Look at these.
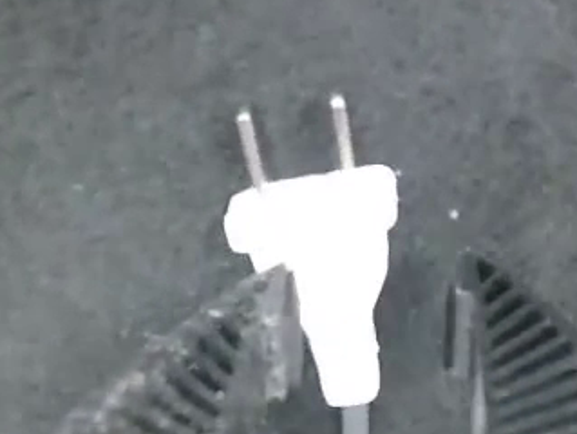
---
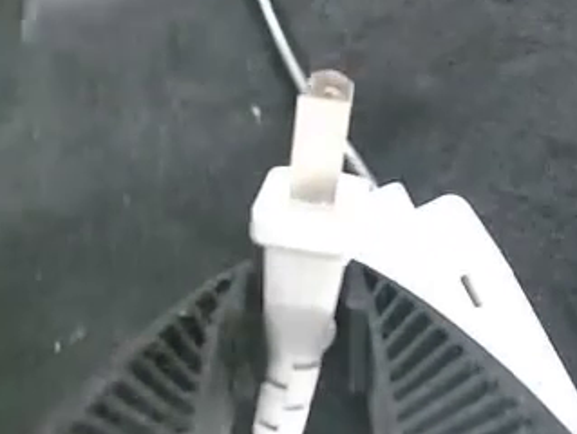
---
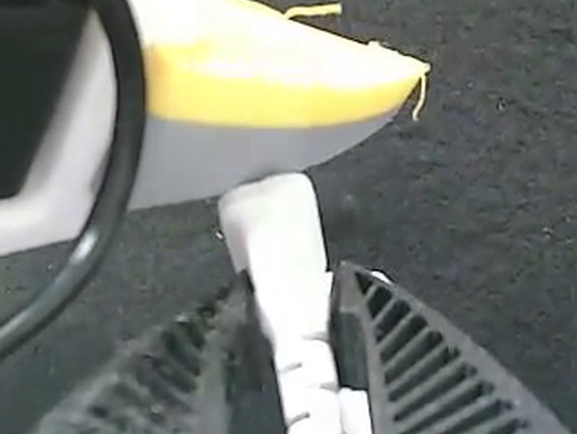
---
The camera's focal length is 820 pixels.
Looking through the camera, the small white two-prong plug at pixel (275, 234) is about 12.7 centimetres away.
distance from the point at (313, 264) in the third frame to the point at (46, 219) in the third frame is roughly 3.9 centimetres
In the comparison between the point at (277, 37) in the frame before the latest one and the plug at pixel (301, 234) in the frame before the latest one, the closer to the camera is the plug at pixel (301, 234) in the frame before the latest one.
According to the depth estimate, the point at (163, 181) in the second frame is 17.3 centimetres from the camera.
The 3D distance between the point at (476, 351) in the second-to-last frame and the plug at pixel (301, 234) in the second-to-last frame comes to 3.0 centimetres.
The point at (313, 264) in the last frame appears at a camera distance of 12.7 centimetres.
